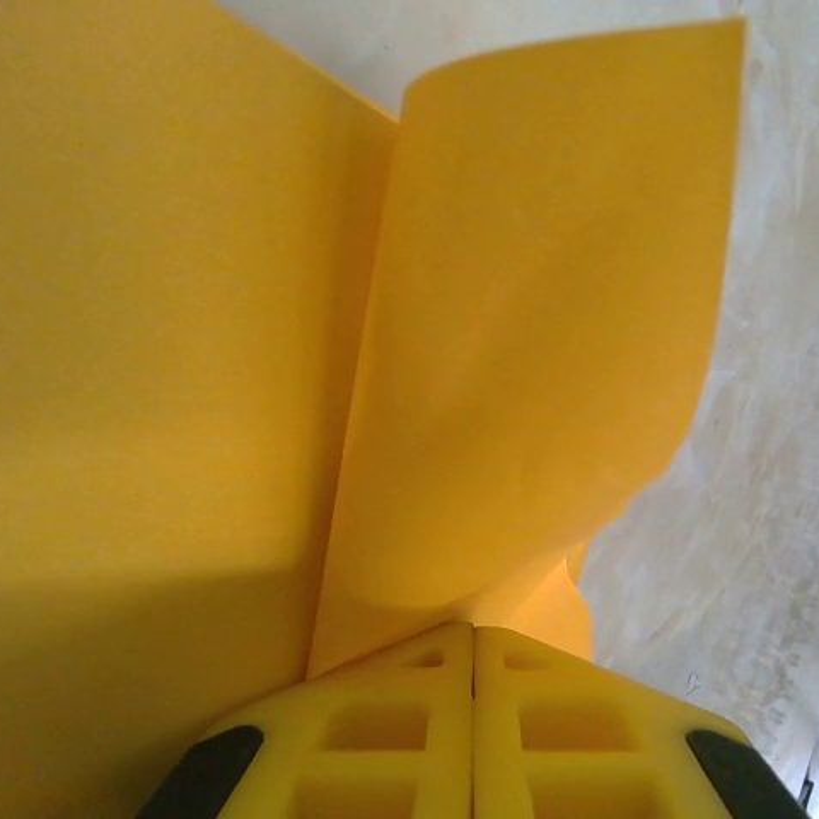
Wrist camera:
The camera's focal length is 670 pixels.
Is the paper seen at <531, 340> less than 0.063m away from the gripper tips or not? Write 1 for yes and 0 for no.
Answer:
1
